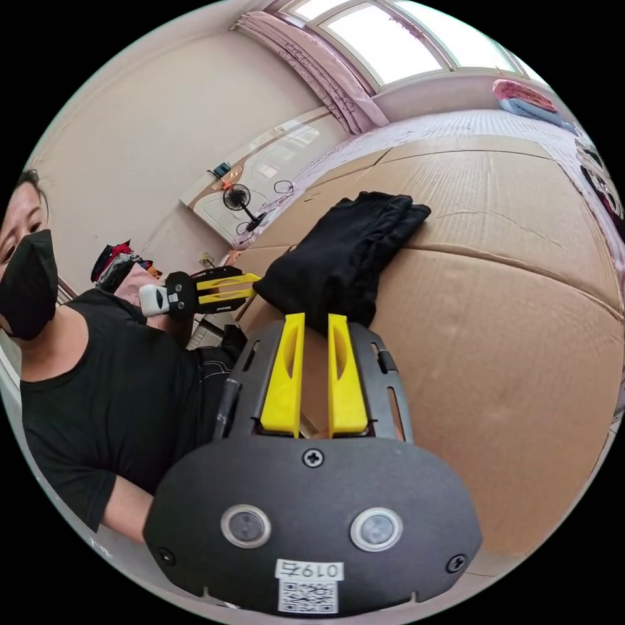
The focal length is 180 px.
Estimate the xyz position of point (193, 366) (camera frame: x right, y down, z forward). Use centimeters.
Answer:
(-33.9, 13.8, 43.5)

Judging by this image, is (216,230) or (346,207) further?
(216,230)

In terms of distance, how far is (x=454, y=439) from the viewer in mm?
130

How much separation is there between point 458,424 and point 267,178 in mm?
2450

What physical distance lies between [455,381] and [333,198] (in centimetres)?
82.8

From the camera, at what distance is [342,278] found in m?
0.271

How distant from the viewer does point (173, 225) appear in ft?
4.822

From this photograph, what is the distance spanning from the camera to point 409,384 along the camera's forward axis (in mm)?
193

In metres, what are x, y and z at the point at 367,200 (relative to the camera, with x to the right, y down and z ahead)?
(0.147, -0.319, 0.432)

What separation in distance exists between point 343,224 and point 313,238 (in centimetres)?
9.5

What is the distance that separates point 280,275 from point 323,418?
0.300 m

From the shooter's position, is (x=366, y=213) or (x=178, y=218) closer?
(x=366, y=213)

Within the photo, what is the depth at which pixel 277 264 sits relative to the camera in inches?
16.96

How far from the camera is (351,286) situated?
272 mm

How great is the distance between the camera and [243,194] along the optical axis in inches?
53.28

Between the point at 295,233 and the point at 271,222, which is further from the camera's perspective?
the point at 271,222

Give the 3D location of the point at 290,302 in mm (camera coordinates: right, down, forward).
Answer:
(-48, -29, 363)

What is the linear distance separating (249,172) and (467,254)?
90.22 inches

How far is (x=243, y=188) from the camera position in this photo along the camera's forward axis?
1338mm

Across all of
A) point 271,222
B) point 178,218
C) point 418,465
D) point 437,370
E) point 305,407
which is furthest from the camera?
point 178,218

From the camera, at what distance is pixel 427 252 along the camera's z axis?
0.271 metres

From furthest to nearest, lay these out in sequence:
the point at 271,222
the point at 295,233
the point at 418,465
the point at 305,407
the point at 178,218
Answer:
the point at 178,218 > the point at 271,222 > the point at 295,233 > the point at 305,407 > the point at 418,465

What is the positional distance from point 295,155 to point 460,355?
109.29 inches
